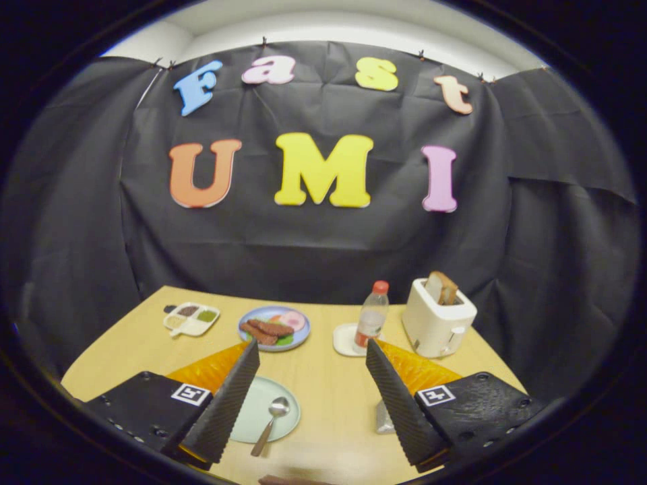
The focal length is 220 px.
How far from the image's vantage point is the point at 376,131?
2.300 feet

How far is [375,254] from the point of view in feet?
2.67

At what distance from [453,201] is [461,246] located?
21.7 cm

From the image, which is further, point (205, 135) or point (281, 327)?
point (205, 135)

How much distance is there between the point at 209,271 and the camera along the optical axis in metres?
0.82

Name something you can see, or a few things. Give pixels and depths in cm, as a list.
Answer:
- white sectioned dish (191, 318): 55.1 cm
- red-capped bottle (372, 316): 43.7 cm
- white toaster (437, 322): 40.6 cm
- white coaster (343, 340): 54.3 cm
- pale green plate (255, 403): 30.0 cm
- wooden table (331, 397): 34.2 cm

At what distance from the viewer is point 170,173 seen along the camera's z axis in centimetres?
70.4

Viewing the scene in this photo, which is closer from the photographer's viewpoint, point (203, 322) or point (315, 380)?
point (315, 380)

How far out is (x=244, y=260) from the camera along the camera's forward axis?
818 millimetres

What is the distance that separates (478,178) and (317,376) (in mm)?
987

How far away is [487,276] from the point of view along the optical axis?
0.77 meters

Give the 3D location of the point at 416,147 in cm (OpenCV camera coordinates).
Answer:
(36.1, -42.3, 71.3)

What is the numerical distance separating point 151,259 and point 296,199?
76.8cm

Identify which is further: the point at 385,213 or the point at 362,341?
the point at 385,213

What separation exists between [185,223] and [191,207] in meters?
0.09

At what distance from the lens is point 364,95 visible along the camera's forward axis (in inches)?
25.85

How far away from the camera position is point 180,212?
2.464 feet

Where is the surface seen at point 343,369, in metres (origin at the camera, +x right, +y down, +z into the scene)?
(0.051, 0.350, 0.436)
